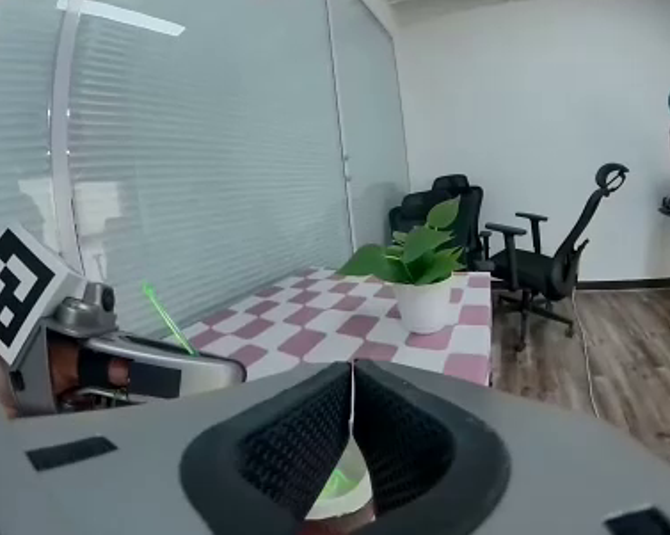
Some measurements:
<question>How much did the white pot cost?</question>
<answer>I can't tell what the pot cost from a photo.</answer>
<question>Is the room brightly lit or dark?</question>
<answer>The room is brightly lit.</answer>
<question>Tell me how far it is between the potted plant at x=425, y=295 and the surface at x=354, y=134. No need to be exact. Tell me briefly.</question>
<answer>My estimate is 1.2 m.</answer>
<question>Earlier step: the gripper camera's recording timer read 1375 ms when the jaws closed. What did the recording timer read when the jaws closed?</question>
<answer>The timer read 1375 ms when the jaws closed.</answer>
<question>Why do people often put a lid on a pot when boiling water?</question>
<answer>To trap heat so it boils faster</answer>
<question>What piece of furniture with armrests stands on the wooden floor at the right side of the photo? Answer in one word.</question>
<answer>Chair</answer>
